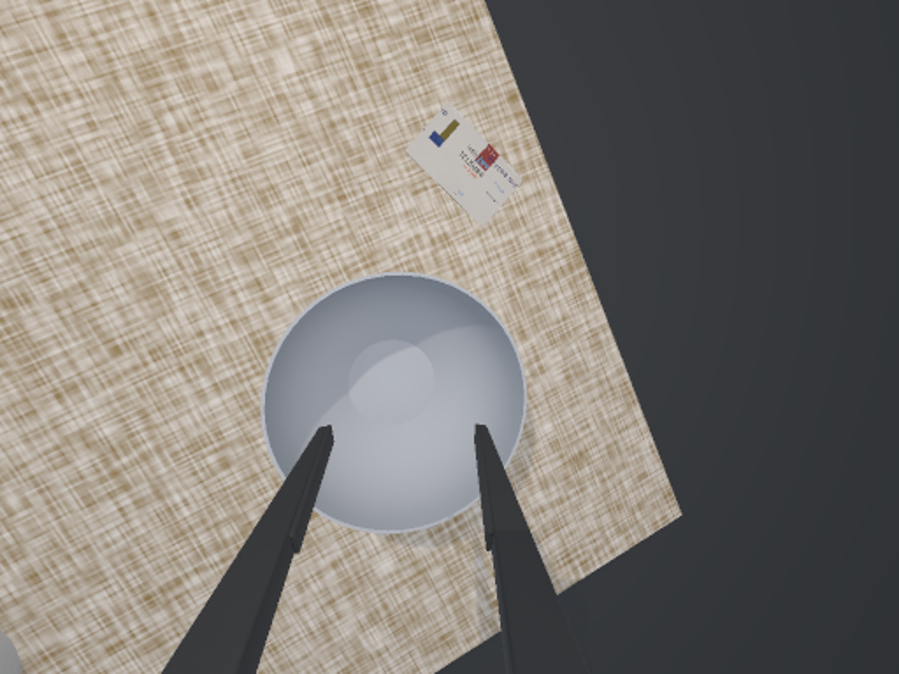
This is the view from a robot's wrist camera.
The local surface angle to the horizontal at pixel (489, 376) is 59°.
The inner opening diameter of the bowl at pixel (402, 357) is 16.2 cm.
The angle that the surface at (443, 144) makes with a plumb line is 90°.
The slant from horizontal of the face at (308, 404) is 50°.
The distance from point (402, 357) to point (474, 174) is 16.0 cm.
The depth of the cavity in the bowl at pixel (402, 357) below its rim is 7.7 cm.
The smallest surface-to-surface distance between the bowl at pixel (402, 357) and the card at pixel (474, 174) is 8.4 cm.
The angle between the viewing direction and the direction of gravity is 13°.
